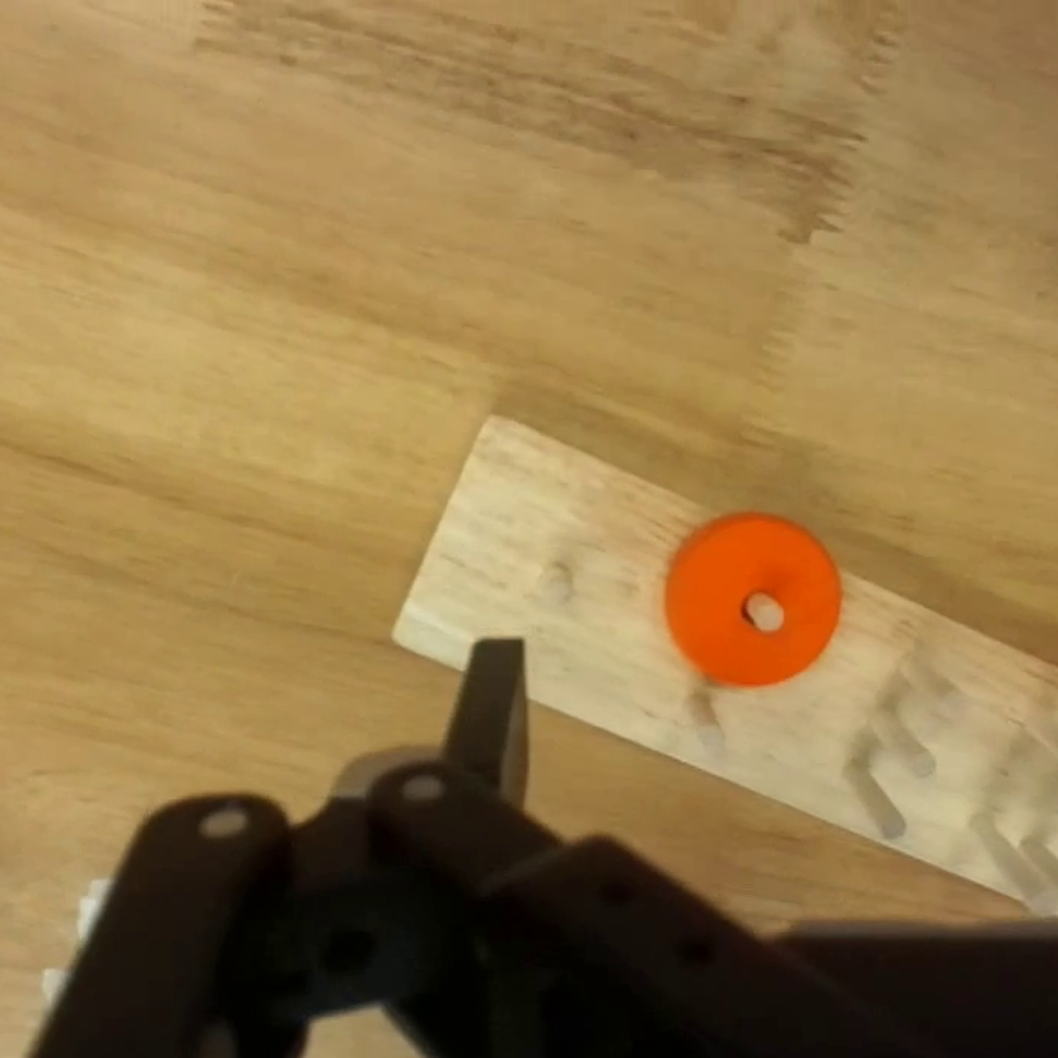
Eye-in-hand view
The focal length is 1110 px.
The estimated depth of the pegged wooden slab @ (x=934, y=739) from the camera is 26 centimeters.
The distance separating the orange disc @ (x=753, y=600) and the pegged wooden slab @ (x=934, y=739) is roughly 6 centimeters.
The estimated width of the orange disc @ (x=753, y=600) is 4 centimeters.
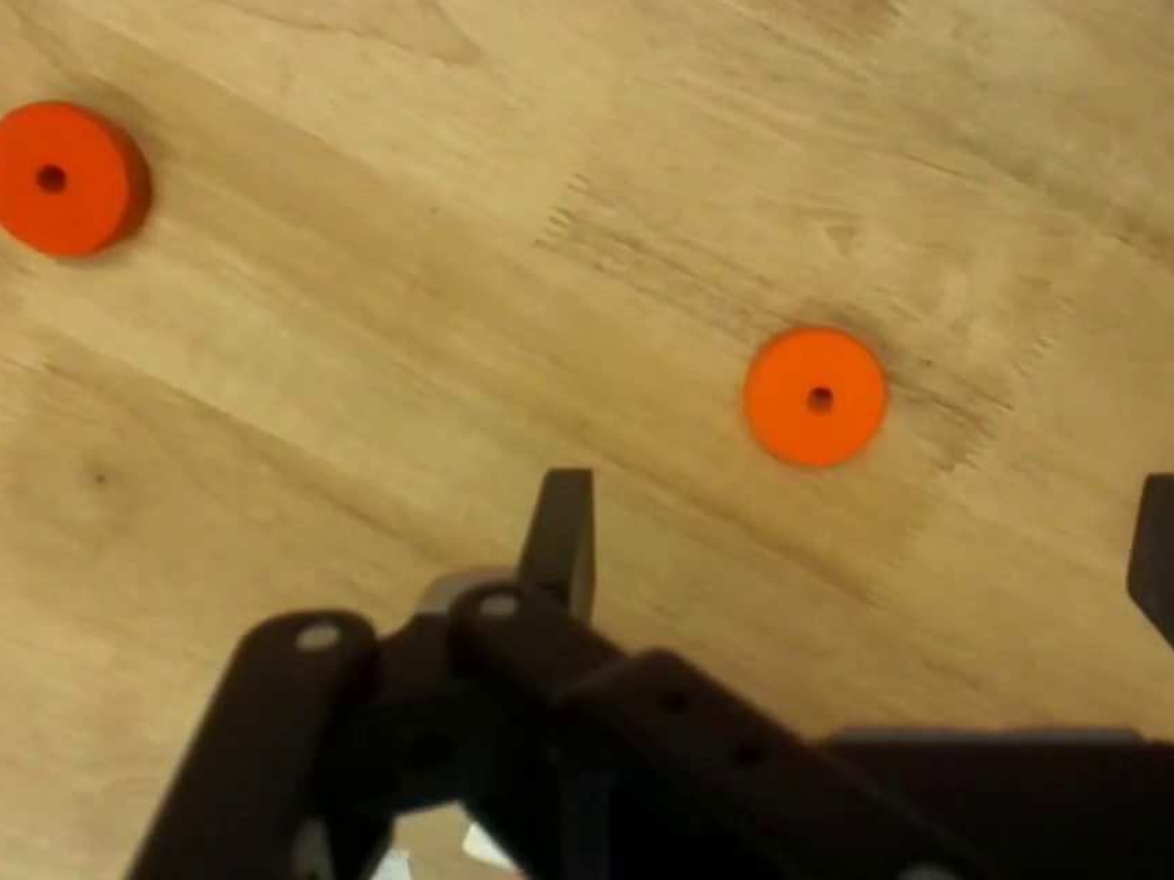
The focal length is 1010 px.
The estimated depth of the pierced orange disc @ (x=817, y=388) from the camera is 27 centimeters.
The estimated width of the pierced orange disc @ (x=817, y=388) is 4 centimeters.
